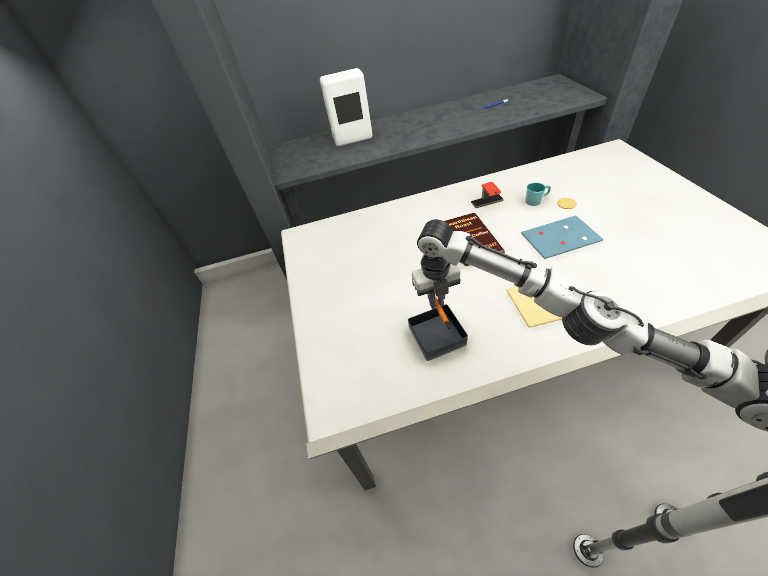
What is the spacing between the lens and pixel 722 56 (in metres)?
1.878

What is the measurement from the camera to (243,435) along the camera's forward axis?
1.733 meters

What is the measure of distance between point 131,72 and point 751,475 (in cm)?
311.2

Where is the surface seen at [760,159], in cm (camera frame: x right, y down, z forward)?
(195.5, -66.7, 184.5)

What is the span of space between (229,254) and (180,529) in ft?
5.236

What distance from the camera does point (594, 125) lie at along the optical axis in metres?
1.889

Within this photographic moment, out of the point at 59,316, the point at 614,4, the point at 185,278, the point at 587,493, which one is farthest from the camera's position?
the point at 185,278

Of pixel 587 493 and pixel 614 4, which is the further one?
pixel 614 4

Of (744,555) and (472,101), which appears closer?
(744,555)

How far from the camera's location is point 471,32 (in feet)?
6.218

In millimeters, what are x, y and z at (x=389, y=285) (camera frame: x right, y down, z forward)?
(20, -9, 1292)

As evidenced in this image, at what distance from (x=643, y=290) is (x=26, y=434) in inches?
74.04

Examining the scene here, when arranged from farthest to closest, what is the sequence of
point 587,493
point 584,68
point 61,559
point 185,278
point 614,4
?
point 185,278 → point 584,68 → point 614,4 → point 587,493 → point 61,559

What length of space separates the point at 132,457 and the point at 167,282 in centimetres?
97.3

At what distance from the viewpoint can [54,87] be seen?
5.037ft

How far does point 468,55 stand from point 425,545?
2.376 metres

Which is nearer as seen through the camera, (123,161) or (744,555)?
(744,555)

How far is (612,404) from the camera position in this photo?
1.615 m

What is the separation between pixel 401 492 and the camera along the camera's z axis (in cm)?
148.7

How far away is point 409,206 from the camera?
1.591m

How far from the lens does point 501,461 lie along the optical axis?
1.517 meters

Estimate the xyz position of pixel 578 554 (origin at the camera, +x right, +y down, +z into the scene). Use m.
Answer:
(0.695, 0.952, 1.269)

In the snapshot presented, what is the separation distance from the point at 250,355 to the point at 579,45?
2426 mm
